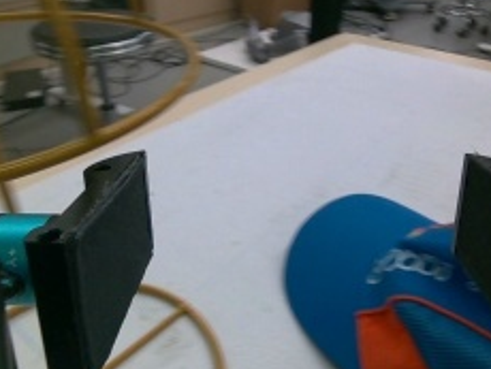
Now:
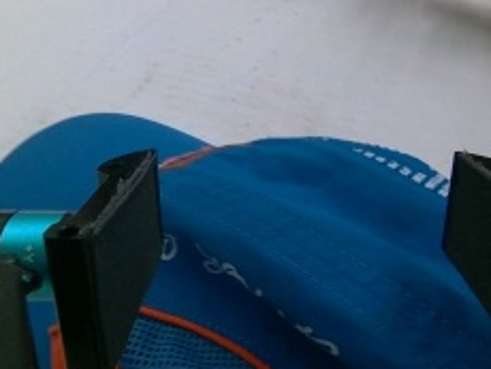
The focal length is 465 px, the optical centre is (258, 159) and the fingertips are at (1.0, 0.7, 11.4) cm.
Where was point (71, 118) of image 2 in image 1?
[344, 196]
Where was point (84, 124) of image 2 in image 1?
[353, 201]
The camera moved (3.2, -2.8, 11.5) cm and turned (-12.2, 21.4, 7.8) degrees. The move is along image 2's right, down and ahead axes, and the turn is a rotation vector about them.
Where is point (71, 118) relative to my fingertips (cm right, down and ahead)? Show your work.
Match in image 1: (344, 196)
Lens distortion: small
With the camera's turn undone = (344, 196) rotated by (12.2, -21.4, -7.8) degrees = (165, 96)
Shift in x = 165 - 71 = 94 px
Pixels from centre = 165 - 258 = -93 px
Depth = (focal length * move right - pixels from centre * move ahead) / shift = (465 * 3.2 - (-93) * 11.5) / 94 = (1488 - (-1069.5)) / 94 = 2557.5 / 94 = 27.2 cm
Right of the camera = (x - centre x) * depth / focal length = (71 - 258) * 27.2 / 465 = -10.9 cm
Down from the camera = (y - centre y) * depth / focal length = (118 - 159) * 27.2 / 465 = -2.4 cm
From the fingertips = (right, down, depth) - fingertips = (-10.9, -2.4, 27.2) - (1.0, 0.7, 11.4) = (-11.9, -3.1, 15.8) cm
Would the fingertips close on that exact spot? no
